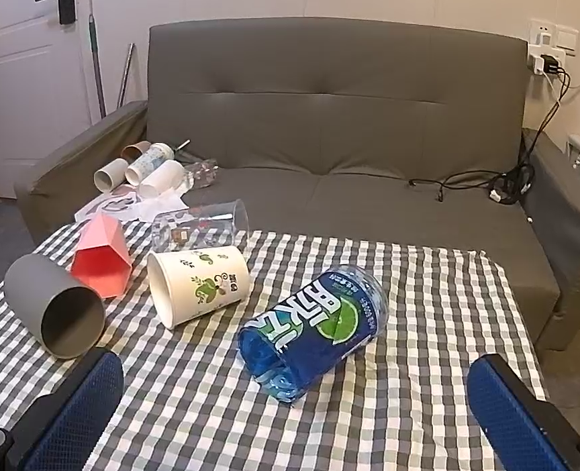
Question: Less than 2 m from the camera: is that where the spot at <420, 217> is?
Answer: yes

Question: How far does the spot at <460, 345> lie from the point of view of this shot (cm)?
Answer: 34.7 cm

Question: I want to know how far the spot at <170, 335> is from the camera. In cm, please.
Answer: 36.4 cm

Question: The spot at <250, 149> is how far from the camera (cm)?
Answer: 122.7 cm

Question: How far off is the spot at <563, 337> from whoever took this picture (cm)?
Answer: 77.6 cm

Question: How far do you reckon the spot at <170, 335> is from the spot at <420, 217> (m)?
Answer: 0.747 m

